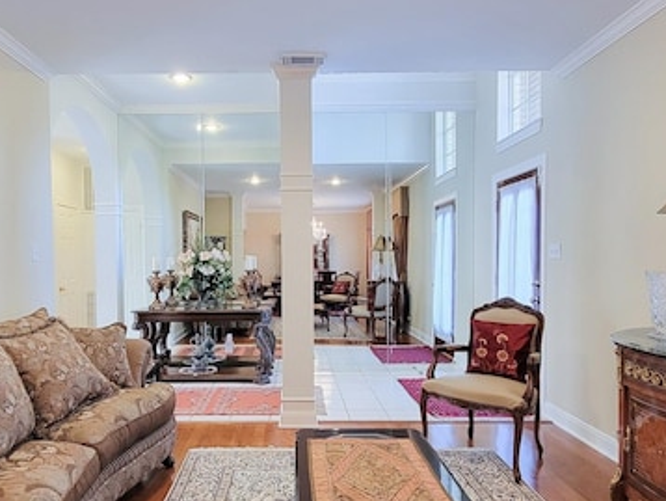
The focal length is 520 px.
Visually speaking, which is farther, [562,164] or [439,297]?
[439,297]

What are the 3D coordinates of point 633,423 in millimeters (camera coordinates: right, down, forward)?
(1322, 789, 2454)

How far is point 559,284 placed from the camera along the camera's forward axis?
4.31 metres

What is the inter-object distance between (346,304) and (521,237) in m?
3.07

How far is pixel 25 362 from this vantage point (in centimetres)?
234

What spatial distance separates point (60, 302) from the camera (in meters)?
6.52

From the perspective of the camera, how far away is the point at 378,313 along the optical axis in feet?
23.2

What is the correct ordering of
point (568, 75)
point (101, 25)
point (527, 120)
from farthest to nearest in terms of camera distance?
point (527, 120) > point (568, 75) > point (101, 25)

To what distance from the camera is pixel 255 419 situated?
4004mm

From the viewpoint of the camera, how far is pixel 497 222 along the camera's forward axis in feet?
18.3

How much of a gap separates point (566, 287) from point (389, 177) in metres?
3.06

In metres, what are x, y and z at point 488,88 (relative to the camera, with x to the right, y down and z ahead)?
(1.56, -1.65, 5.83)

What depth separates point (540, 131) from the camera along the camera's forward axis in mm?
4707

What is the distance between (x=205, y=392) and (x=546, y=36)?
154 inches

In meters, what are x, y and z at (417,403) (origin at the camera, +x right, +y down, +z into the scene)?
(0.73, 1.38, 4.67)

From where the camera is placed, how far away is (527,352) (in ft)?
11.8

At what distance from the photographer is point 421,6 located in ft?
10.3

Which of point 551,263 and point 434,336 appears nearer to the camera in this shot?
point 551,263

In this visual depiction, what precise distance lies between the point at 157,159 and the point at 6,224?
10.2 feet

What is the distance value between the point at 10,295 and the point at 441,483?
2.92 meters

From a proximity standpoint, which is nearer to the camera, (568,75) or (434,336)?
(568,75)

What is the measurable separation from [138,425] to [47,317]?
1021 mm

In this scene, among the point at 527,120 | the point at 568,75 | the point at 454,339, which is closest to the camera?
the point at 568,75
